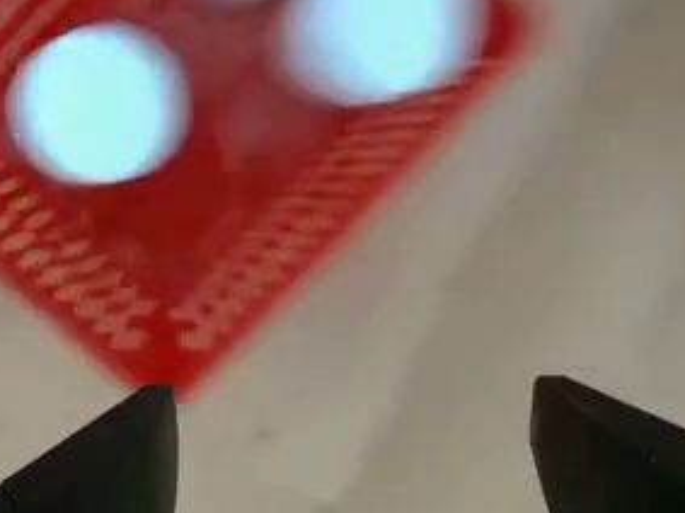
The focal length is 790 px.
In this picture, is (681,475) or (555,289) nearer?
(681,475)

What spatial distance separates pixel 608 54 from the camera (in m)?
0.285

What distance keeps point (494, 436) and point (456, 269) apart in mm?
68

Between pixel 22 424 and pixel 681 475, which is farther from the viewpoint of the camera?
pixel 22 424

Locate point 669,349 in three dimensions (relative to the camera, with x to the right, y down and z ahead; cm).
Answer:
(12.5, 3.6, 31.2)

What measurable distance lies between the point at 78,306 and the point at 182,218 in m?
0.045

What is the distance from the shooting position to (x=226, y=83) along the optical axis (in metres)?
0.253

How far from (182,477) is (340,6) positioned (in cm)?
17.2

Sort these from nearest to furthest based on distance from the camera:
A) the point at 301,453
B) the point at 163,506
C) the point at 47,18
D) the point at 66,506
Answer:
the point at 66,506
the point at 163,506
the point at 47,18
the point at 301,453

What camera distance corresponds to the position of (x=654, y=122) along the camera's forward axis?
11.57 inches

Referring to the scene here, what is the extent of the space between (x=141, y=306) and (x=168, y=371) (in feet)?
0.082

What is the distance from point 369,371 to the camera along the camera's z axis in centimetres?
28.4

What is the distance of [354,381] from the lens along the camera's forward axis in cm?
28.4

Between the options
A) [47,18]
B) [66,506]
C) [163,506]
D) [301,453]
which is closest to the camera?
[66,506]

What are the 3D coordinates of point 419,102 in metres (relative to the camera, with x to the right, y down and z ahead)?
(0.025, -0.052, 0.269)

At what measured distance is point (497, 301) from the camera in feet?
0.956

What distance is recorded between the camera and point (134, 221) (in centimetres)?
25.4

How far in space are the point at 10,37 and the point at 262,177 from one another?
0.296 feet

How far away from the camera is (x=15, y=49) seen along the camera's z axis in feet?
0.773

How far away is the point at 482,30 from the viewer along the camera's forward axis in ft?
0.893

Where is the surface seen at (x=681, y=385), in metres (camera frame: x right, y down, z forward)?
(0.132, 0.051, 0.317)

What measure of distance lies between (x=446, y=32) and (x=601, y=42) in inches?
4.37

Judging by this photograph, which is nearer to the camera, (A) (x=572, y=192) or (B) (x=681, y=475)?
(B) (x=681, y=475)
